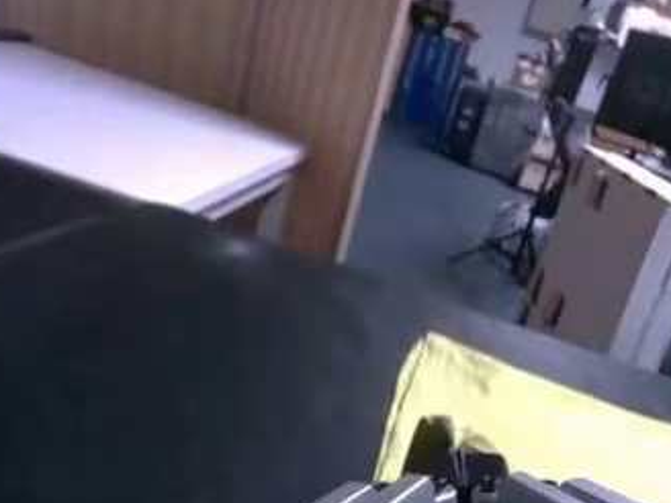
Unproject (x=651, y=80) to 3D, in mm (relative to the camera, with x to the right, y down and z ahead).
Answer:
(1025, -556, 2095)

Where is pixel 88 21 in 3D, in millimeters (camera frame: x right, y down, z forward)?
(-485, -457, 1463)

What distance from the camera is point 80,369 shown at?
394 mm

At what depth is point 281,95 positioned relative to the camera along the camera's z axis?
135.0 cm

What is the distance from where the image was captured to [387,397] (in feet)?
1.454

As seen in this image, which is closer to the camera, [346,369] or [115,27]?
[346,369]

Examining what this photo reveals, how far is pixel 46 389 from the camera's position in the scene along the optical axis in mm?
370

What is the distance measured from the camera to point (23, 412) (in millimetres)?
348

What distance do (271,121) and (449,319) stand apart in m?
0.875

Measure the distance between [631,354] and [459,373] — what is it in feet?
2.882

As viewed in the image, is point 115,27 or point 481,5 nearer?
point 115,27

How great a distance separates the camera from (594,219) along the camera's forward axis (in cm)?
150.5

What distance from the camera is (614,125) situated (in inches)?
85.49

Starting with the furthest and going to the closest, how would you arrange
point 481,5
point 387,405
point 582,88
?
1. point 481,5
2. point 582,88
3. point 387,405

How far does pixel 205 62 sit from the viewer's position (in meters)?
1.477

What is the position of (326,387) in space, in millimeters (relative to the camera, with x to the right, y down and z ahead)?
(-5, 89, 441)

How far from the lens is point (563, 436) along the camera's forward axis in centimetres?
43.9

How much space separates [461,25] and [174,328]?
22.487ft

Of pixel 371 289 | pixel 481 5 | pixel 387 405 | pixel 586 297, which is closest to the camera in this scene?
pixel 387 405

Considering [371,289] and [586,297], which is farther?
[586,297]

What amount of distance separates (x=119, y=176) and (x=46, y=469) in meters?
0.481

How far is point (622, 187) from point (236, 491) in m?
1.263

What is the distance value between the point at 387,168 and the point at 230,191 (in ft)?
14.697
